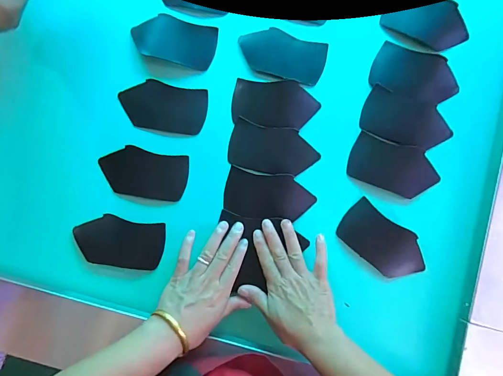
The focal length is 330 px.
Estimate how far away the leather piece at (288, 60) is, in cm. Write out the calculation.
Opposite edges: (237, 41), (325, 65)
Actual span ≈ 13.9 cm
Apparent span = √((325 - 237)² + (65 - 41)²) = 91 px
Depth = focal length × actual span / apparent span = 330 × 13.9 / 91 = 50.4 cm
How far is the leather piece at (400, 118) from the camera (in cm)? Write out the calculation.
Opposite edges: (363, 105), (452, 135)
Actual span ≈ 13.8 cm
Apparent span = √((452 - 363)² + (135 - 105)²) = 94 px
Depth = focal length × actual span / apparent span = 330 × 13.8 / 94 = 48.4 cm
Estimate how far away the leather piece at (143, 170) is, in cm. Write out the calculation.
Opposite edges: (98, 163), (187, 179)
Actual span ≈ 13.4 cm
Apparent span = √((187 - 98)² + (179 - 163)²) = 90 px
Depth = focal length × actual span / apparent span = 330 × 13.4 / 90 = 49.1 cm
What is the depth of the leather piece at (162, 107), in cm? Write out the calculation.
Opposite edges: (117, 97), (206, 113)
Actual span ≈ 13.5 cm
Apparent span = √((206 - 117)² + (113 - 97)²) = 90 px
Depth = focal length × actual span / apparent span = 330 × 13.5 / 90 = 49.5 cm
